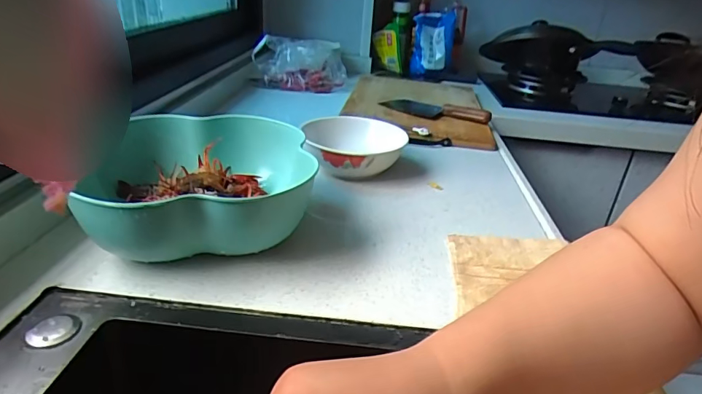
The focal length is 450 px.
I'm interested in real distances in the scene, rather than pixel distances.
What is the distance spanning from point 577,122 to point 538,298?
3.115 feet

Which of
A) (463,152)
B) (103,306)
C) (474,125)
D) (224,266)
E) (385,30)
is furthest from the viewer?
(385,30)

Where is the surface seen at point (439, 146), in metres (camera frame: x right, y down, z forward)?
(0.160, -0.092, 0.814)

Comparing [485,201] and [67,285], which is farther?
[485,201]

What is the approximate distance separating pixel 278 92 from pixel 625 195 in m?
0.895

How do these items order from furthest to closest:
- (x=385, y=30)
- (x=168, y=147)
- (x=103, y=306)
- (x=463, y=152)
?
(x=385, y=30), (x=463, y=152), (x=168, y=147), (x=103, y=306)

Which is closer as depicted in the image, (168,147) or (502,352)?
(502,352)

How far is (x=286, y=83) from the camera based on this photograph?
42.73 inches

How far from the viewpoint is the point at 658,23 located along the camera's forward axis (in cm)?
141.6

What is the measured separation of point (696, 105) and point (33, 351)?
60.10 inches

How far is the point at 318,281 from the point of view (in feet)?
1.458

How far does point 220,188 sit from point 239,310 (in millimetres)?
179

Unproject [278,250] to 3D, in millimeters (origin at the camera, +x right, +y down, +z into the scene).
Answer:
(-76, 56, 476)

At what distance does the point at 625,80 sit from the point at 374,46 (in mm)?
782

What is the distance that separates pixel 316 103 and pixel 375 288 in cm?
71.8

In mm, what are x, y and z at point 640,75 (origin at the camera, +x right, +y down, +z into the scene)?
(890, -374, 1367)

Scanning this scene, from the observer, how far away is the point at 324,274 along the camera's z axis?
0.454 m

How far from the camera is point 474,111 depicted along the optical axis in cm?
91.1

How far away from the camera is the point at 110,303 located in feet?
1.330

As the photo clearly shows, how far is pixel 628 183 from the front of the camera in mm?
1100

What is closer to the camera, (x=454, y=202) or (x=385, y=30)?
(x=454, y=202)

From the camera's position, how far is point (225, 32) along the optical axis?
98.0cm

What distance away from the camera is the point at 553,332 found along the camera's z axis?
233mm
